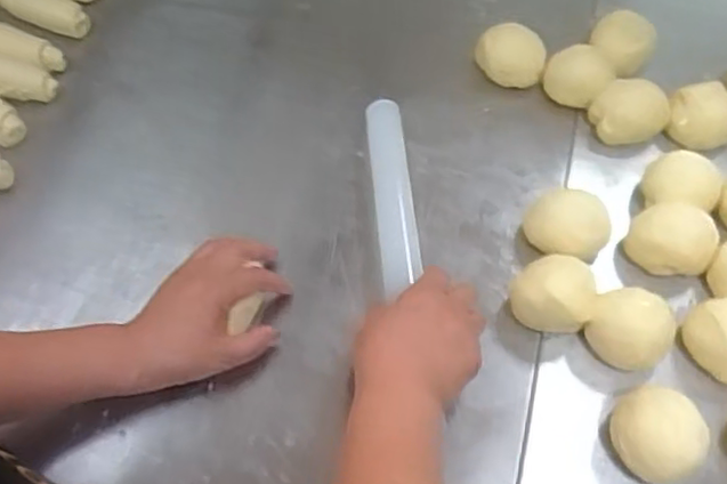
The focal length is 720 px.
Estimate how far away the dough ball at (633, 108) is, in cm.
65.6
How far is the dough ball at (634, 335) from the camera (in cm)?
54.5
